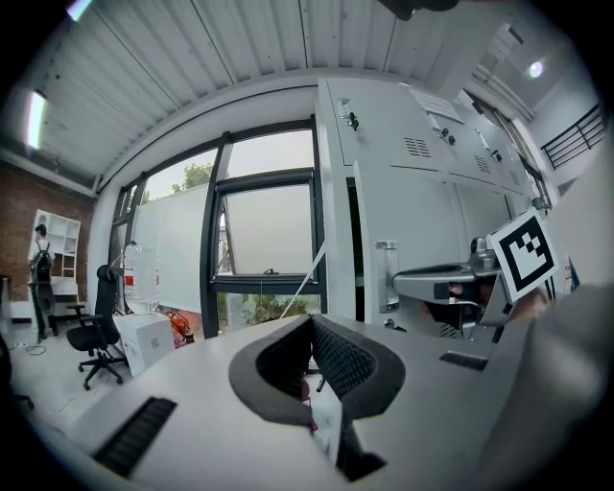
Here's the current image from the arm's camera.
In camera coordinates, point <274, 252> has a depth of 116 centimetres.
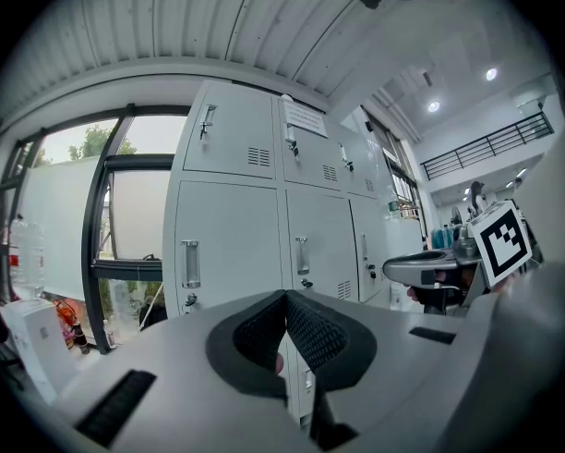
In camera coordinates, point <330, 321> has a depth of 6 centimetres.
